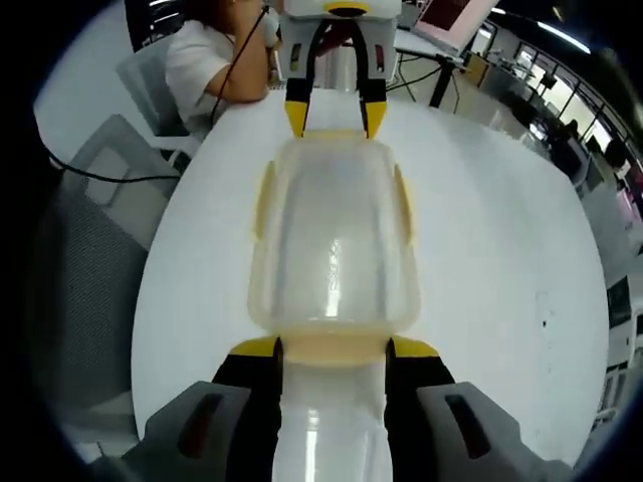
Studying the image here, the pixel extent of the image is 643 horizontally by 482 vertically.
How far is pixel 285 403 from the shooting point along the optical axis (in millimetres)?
158

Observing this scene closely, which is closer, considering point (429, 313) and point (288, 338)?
point (288, 338)

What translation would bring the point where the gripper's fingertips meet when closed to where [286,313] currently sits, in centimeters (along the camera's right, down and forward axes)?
(-4.8, 0.4, 4.7)

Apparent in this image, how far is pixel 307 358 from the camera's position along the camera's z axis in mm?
110

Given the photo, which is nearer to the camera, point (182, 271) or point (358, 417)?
point (358, 417)

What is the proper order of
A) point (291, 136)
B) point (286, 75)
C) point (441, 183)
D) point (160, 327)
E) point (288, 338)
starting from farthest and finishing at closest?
point (291, 136), point (441, 183), point (160, 327), point (286, 75), point (288, 338)

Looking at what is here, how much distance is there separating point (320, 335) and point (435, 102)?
0.752 meters

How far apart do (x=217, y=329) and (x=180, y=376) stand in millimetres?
79

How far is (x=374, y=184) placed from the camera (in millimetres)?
225

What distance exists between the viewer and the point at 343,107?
0.357 meters

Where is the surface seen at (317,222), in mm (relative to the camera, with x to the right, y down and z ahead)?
(-11, -22, 209)

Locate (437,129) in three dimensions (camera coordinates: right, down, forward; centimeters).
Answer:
(22.3, -23.9, 35.1)

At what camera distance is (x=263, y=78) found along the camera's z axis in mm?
335

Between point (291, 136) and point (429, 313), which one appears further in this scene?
point (291, 136)

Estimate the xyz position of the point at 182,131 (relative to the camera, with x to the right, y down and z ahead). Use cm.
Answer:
(-48.8, -37.8, 50.8)

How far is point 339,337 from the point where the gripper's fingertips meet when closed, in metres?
0.019

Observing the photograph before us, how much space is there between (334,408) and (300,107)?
27.5cm

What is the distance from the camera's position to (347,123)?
0.332 metres

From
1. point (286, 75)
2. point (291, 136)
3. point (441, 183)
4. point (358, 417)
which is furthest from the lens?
point (291, 136)

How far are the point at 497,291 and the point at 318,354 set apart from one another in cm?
24.8

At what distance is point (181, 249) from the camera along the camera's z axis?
0.219 m

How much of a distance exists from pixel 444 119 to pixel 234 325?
54.9 cm

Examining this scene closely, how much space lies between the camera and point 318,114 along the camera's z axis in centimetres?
34.1

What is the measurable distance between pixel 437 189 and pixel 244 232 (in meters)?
0.267

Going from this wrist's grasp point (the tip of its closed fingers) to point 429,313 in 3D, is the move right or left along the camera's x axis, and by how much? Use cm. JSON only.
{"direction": "right", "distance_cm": 9.5}

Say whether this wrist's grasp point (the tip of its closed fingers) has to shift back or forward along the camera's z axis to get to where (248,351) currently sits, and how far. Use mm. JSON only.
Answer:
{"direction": "back", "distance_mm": 43}

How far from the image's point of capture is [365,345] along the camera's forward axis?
0.358 ft
